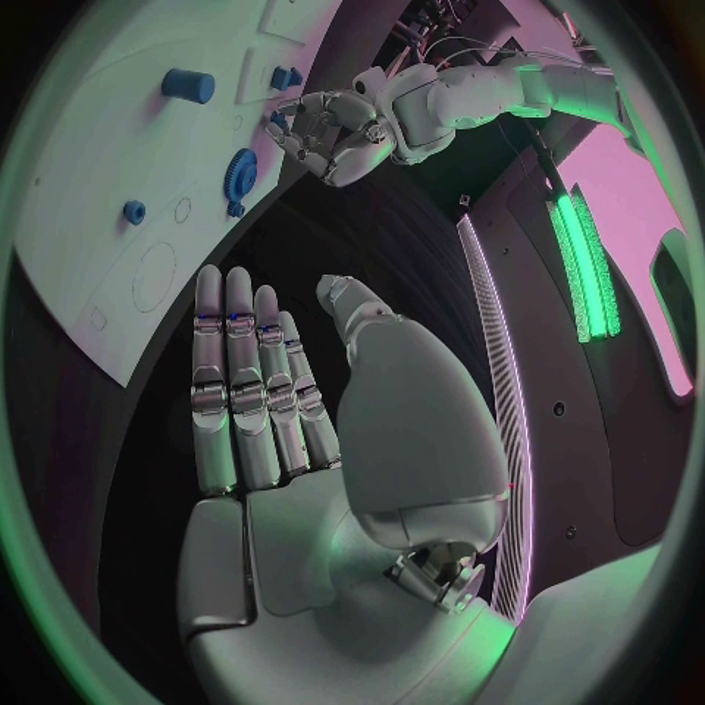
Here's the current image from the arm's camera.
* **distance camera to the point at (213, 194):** 179 mm
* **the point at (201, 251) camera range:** 213 mm
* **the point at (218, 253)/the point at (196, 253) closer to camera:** the point at (196, 253)
